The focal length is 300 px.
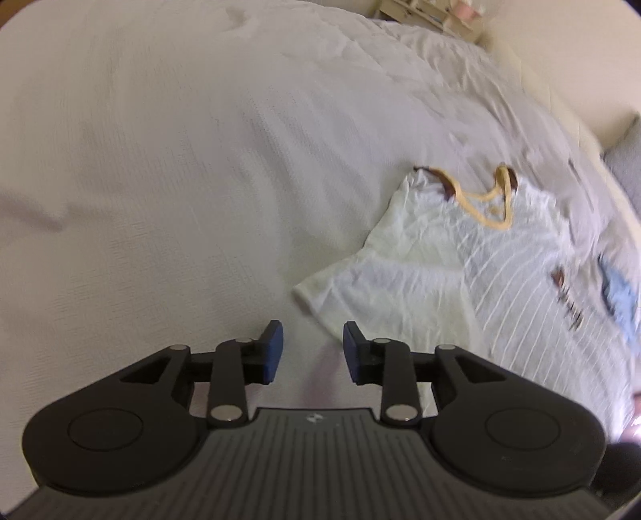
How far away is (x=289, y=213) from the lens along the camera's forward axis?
22.6 centimetres

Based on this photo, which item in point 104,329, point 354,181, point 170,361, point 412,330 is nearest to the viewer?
point 170,361

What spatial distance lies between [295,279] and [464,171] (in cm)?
34.3

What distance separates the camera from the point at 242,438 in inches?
2.13

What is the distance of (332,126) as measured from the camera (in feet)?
1.005

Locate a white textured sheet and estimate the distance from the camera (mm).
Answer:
[160, 180], 194 mm

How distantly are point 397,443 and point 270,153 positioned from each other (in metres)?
0.244

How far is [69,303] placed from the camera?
13.3 cm

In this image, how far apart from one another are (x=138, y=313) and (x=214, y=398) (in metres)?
0.114

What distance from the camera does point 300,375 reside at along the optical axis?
0.170m

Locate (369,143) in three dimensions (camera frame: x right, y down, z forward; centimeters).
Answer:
(6.0, -13.8, 32.1)

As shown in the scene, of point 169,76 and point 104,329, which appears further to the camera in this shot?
point 169,76

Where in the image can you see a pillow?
[625, 160]

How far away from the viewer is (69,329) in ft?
0.415

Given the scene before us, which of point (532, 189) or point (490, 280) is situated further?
point (532, 189)

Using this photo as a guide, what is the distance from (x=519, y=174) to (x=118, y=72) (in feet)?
2.370

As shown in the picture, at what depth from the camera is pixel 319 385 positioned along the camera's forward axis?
17.1 centimetres

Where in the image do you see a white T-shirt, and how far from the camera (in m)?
[461,276], 0.269 m

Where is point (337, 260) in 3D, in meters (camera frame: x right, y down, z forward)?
(0.014, -0.002, 0.222)

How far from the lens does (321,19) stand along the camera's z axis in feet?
1.807
